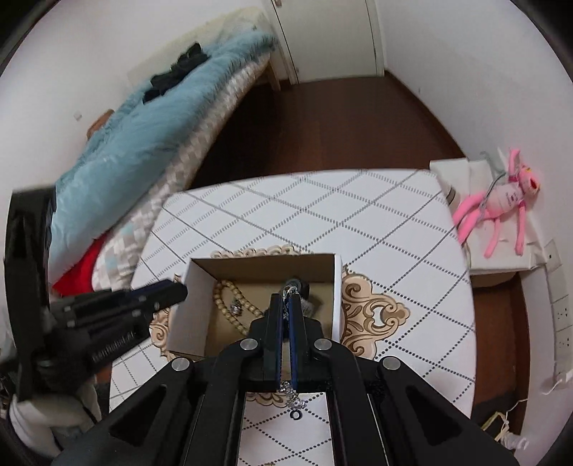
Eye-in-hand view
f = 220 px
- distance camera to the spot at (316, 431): 7.1 inches
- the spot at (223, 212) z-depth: 15.2 inches
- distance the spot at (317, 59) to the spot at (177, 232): 81.9 inches
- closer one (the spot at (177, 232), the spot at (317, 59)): The spot at (177, 232)
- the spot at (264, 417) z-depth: 8.0 inches
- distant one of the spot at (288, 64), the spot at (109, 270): The spot at (288, 64)
